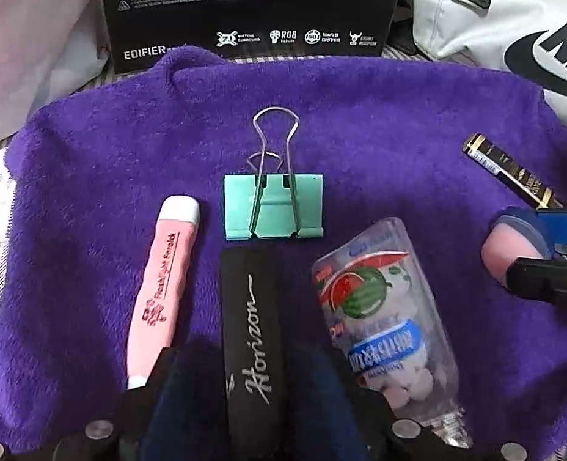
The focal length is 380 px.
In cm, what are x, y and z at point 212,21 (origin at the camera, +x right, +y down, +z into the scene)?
(-4.5, -14.2, 22.3)

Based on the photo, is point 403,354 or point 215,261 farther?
point 215,261

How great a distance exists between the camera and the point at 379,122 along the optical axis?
0.707ft

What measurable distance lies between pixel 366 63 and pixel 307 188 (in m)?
0.101

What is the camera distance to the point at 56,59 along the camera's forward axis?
0.184 meters

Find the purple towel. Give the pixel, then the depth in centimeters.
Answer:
(380, 125), 21.5 centimeters

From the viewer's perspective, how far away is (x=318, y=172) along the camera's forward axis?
18.7cm

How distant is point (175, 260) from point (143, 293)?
1.8cm

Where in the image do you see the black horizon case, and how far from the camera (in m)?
[255,348], 0.122 m

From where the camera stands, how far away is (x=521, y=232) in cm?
15.7

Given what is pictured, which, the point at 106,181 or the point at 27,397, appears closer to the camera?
the point at 27,397

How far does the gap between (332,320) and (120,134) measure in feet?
0.423

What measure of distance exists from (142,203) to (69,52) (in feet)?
0.426

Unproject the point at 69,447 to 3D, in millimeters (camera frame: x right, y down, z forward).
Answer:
(-45, 46, 60)

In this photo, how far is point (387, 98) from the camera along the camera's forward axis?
215mm

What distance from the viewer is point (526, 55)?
0.223m

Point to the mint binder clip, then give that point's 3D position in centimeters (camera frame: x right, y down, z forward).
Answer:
(274,205), at (-0.4, -1.0, 15.5)

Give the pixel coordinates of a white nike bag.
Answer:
(557, 33)

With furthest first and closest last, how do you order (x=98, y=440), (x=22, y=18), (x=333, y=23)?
(x=333, y=23) → (x=22, y=18) → (x=98, y=440)

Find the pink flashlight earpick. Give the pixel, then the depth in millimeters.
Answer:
[163,293], 128 millimeters

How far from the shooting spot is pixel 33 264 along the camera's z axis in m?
0.113

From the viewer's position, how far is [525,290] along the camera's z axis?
0.462ft
